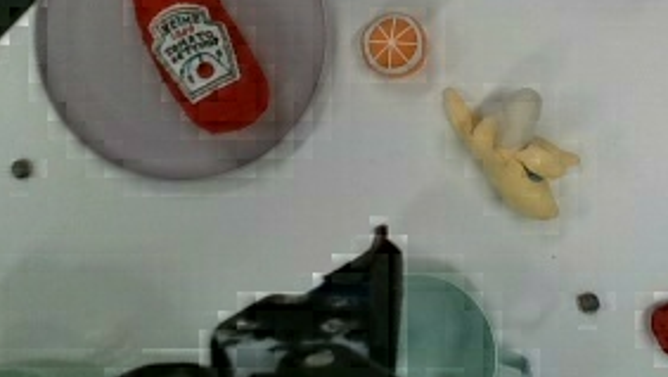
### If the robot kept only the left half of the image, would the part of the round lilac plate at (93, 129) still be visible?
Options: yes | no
yes

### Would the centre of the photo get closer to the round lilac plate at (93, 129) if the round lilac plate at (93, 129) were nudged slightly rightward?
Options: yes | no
yes

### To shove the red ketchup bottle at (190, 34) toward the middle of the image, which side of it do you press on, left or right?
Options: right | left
left

